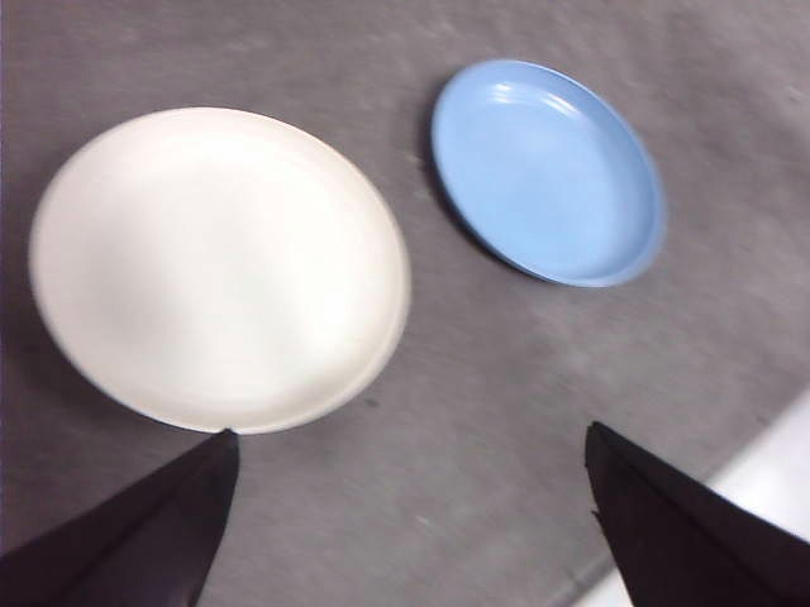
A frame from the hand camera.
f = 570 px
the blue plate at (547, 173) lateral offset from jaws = Right 0.108 metres
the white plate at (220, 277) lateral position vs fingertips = Left 0.117 metres
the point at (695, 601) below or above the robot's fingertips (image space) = Below
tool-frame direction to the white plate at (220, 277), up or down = Down
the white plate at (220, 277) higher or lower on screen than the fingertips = Higher
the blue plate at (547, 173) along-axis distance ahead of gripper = 0.374 metres
